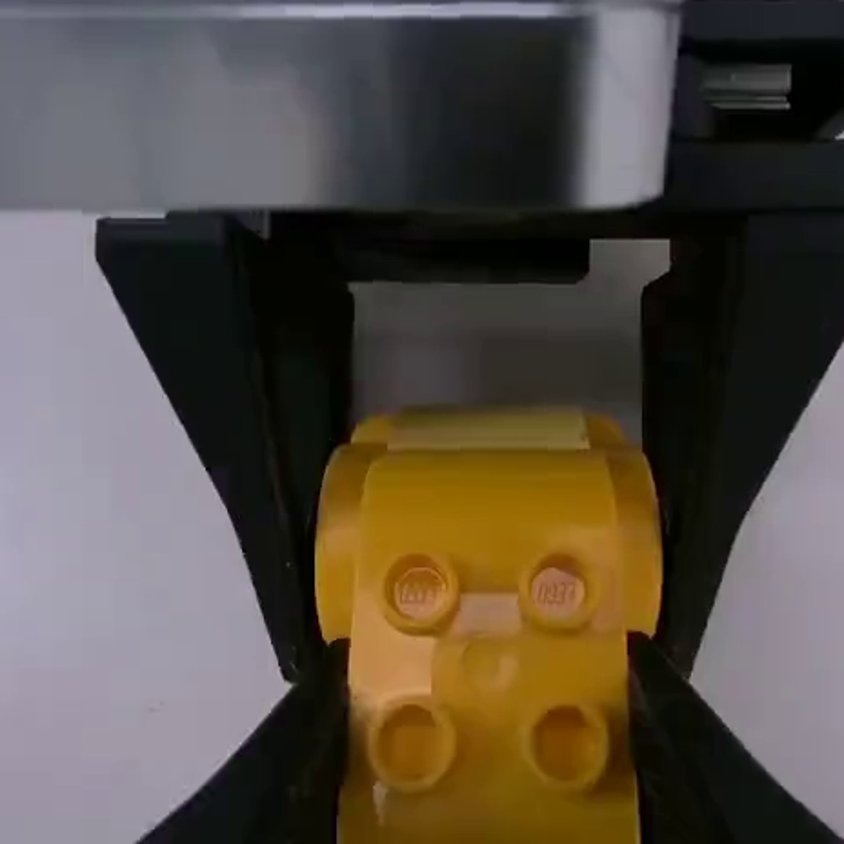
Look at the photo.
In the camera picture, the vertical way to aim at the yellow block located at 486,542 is up.
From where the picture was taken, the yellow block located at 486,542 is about 83 millimetres away.
